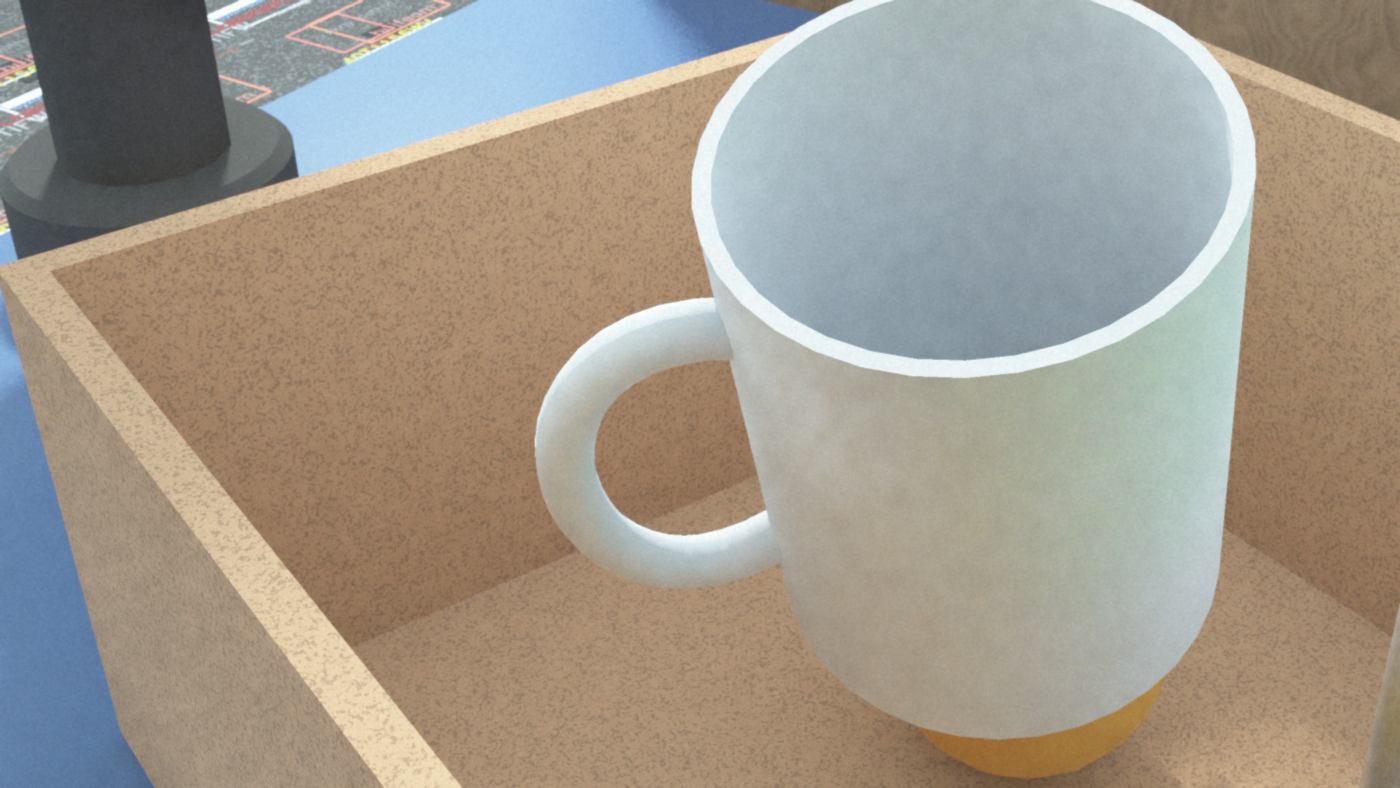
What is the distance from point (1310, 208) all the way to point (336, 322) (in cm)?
21.3

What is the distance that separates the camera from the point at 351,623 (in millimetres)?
436

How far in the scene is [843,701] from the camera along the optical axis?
0.42 metres

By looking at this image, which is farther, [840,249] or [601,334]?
[840,249]

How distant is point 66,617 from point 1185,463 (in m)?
0.29

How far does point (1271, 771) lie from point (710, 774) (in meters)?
0.12

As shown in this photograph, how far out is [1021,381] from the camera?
10.22 inches

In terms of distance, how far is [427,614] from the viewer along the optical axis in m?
0.45

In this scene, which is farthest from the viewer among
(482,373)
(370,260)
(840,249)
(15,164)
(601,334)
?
(15,164)

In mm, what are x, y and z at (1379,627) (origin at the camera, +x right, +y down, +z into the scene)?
(158, 54, 434)

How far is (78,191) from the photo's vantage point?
0.57 metres

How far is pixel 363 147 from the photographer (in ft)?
2.22

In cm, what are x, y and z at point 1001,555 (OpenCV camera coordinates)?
(4.8, 2.5, 29.4)

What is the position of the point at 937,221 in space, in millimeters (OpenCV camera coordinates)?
(45, -33, 352)

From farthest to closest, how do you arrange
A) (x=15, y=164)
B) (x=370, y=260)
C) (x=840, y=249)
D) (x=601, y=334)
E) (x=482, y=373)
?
(x=15, y=164) > (x=482, y=373) > (x=370, y=260) > (x=840, y=249) > (x=601, y=334)

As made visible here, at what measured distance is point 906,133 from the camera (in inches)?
13.12

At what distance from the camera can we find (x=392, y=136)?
2.242 ft

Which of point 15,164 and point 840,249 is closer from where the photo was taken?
point 840,249

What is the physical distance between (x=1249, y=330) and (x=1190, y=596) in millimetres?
124

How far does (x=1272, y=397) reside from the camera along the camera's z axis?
0.44m

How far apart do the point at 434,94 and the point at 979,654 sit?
45.1cm

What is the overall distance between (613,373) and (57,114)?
1.123 feet
